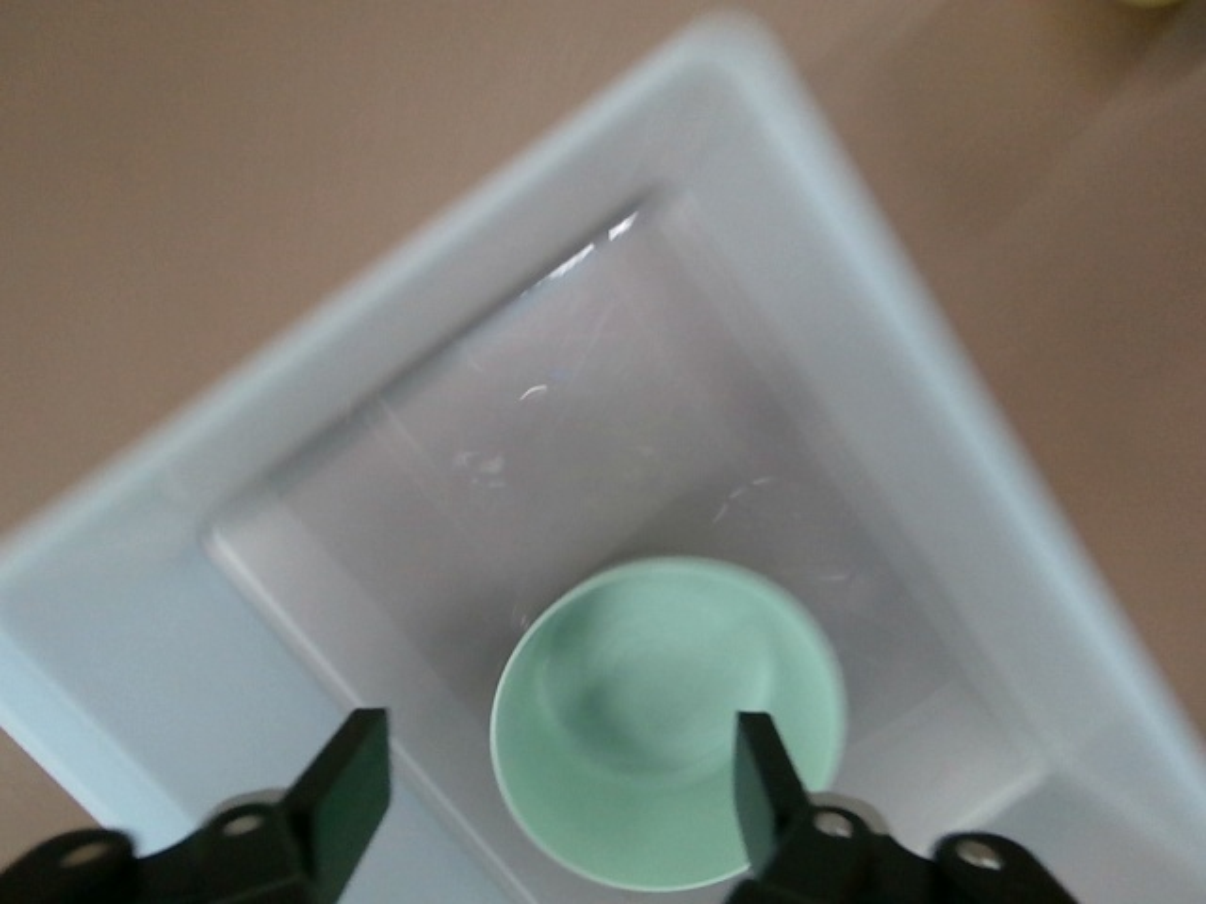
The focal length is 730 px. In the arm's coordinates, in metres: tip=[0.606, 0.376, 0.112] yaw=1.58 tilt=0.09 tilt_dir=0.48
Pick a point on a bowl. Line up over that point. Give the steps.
Bowl: at (668, 716)
Spot straight below the gripper: (569, 566)
Offset right in the picture ≈ 0.038 m
Offset up in the picture ≈ -0.063 m
Picture right, in the arm's axes = (cos(yaw), sin(yaw)) = (cos(1.58), sin(1.58)) = (-0.009, 1.000)
Picture up, in the arm's axes = (-sin(yaw), cos(yaw)) = (-1.000, -0.009)
Move = offset right × picture right + offset up × picture up = 0.038 × (-0.009, 1.000) + (-0.063) × (-1.000, -0.009) = (0.063, 0.039) m
New position = tip + move = (0.606, 0.376) + (0.063, 0.039) = (0.669, 0.415) m
Length of the move = √(0.063² + 0.039²) = 0.074 m
Lined up to begin with (within 0.02 m)? 0.074 ≥ 0.02, so no
